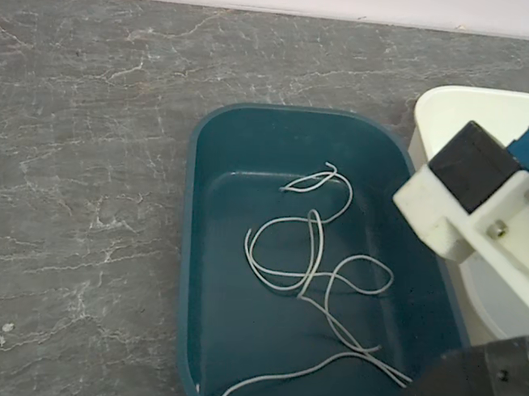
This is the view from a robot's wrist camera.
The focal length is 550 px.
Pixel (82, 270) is 0.0 inches above the table.
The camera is 13.3 inches above the table.
